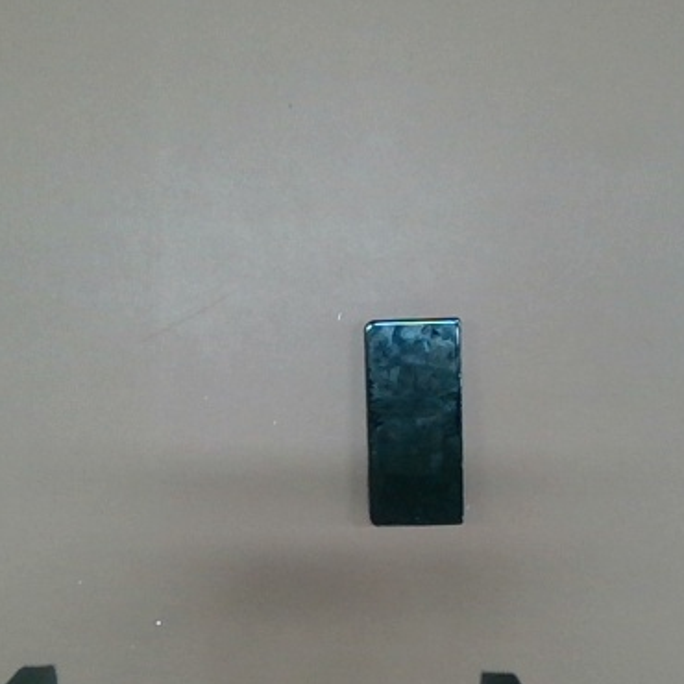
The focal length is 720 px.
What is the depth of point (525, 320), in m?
0.538
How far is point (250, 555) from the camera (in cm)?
55.4
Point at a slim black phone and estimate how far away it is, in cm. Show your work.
Position in the image: (418, 418)
Endpoints: (412, 320), (415, 524)
Span in pixels = √((415 − 412)² + (524 − 320)²) = 204 px
True span ≈ 15.4 cm
Depth = focal length × true span ÷ span in pixels = 720 × 15.4 ÷ 204 = 54.4 cm
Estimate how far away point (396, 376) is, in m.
0.536
